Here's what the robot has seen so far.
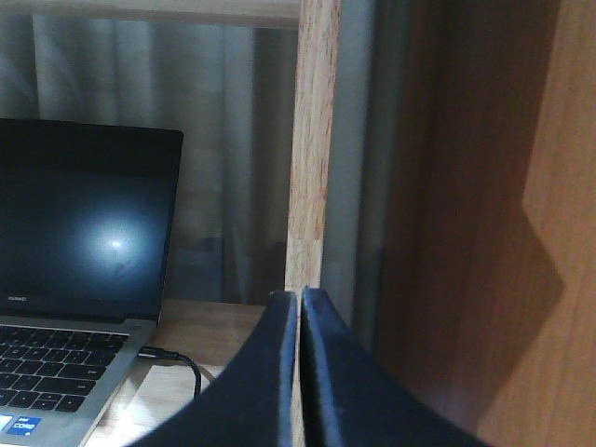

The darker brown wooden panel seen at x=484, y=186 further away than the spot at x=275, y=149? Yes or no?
No
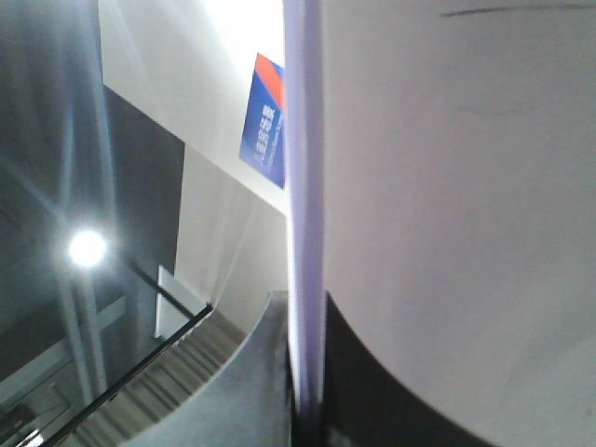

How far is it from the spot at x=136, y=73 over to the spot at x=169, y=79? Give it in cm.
23.9 cm
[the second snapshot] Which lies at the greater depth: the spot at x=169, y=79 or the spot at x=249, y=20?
The spot at x=169, y=79
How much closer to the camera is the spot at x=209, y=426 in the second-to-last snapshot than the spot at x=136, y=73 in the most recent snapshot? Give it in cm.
229.6 cm
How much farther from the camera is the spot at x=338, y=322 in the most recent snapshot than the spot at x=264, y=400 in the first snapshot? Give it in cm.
2.6 cm
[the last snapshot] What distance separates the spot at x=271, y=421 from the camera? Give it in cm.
6.4 cm
